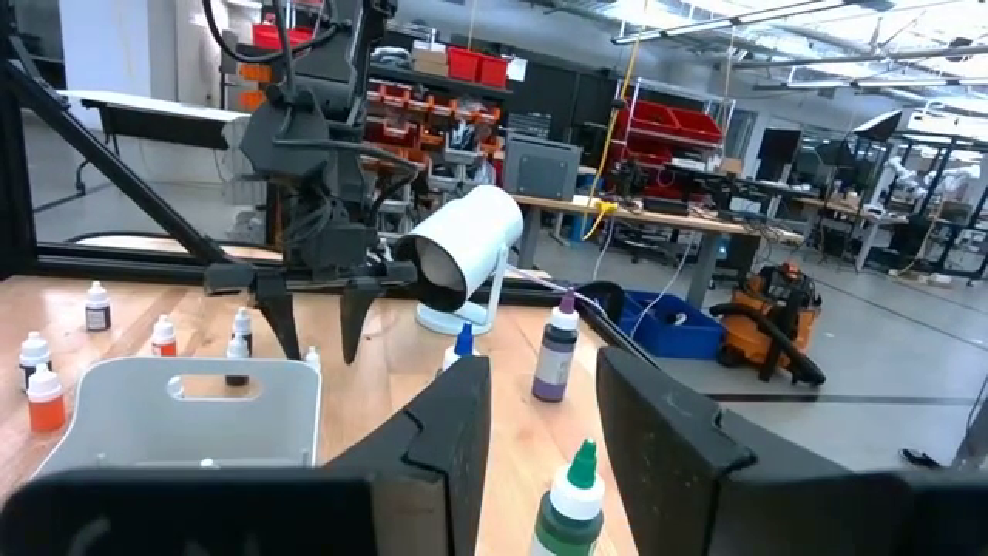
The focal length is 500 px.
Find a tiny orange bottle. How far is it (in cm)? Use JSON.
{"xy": [47, 400], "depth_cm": 35.0}
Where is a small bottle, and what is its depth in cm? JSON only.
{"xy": [561, 334], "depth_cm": 48.7}
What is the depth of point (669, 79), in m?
4.78
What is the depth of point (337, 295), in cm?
67.5
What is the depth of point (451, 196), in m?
2.14
